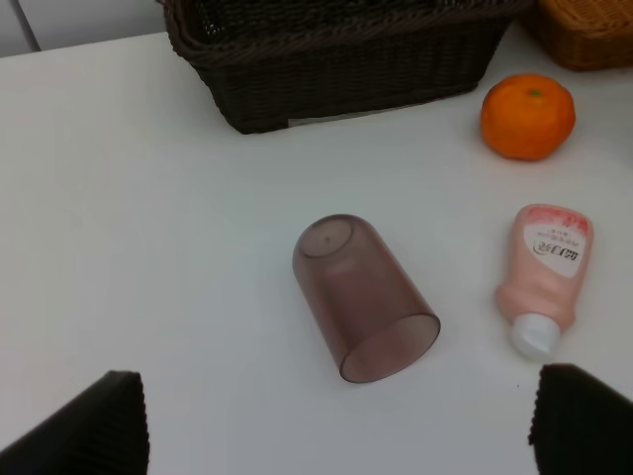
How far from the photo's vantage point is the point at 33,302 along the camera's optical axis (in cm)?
40.1

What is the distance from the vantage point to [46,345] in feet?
1.248

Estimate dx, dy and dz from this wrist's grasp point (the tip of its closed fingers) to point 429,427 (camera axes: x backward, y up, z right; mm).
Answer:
(-217, -74, 57)

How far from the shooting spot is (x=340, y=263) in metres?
0.352

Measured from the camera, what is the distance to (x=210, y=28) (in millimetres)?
545

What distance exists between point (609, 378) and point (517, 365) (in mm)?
52

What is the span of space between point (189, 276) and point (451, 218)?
0.630ft

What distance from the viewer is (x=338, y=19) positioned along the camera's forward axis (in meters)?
0.564

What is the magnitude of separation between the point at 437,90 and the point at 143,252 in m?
0.274

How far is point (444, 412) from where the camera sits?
0.346 meters

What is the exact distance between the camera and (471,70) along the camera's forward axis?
1.628 feet

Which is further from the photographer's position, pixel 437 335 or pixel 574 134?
pixel 574 134

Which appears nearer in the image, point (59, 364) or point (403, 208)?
point (59, 364)

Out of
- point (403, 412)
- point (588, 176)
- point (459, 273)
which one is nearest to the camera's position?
point (403, 412)

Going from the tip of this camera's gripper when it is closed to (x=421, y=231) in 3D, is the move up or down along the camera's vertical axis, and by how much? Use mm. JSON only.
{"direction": "up", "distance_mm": 38}

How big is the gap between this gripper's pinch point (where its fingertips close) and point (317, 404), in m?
0.236

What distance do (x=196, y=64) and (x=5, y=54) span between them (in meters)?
0.275

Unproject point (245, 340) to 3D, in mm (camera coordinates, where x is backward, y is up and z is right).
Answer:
(-379, -63, -48)

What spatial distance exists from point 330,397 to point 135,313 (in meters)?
0.141

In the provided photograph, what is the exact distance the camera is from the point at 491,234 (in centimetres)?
42.8

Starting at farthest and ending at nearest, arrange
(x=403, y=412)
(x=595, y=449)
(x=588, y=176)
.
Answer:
(x=588, y=176), (x=403, y=412), (x=595, y=449)

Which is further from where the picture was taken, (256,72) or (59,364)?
(256,72)

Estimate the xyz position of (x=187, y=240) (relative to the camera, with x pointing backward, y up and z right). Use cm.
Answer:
(-43.2, 0.0, -9.7)

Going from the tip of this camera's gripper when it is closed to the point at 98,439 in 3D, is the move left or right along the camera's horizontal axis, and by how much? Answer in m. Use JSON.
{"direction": "left", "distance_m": 0.040}

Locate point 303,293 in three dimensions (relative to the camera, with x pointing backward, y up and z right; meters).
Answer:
(-0.380, -0.033, -0.012)

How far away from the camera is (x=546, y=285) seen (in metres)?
0.360

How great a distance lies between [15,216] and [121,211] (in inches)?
3.06
